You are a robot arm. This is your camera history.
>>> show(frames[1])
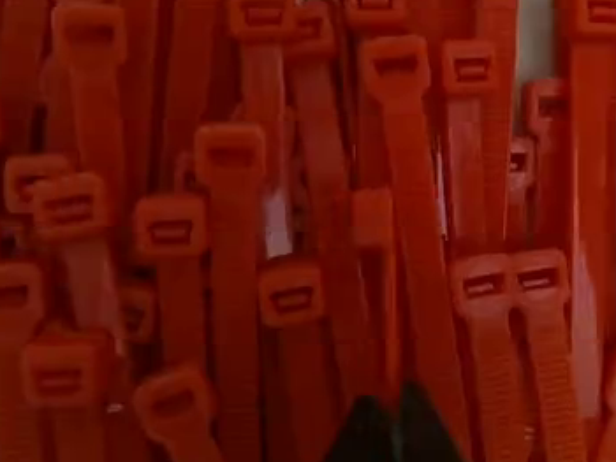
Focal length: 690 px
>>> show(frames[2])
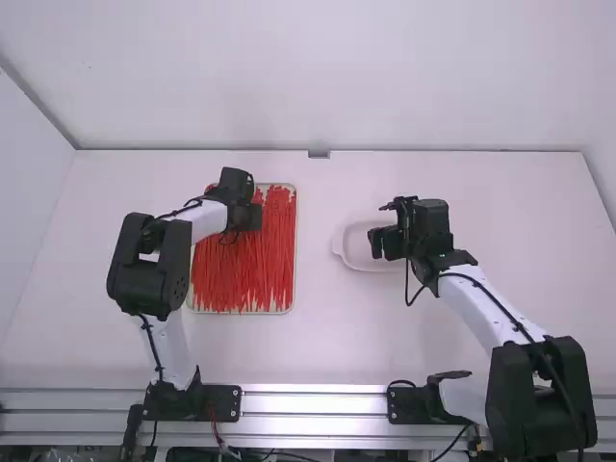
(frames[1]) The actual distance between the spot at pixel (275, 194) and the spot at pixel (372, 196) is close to 0.014 metres.
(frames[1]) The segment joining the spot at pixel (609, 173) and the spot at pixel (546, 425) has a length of 0.039 metres.
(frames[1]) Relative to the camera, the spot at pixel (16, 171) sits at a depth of 0.095 metres.
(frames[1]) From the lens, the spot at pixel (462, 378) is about 0.099 metres away.
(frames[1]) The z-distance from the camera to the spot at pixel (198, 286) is 0.096 metres.
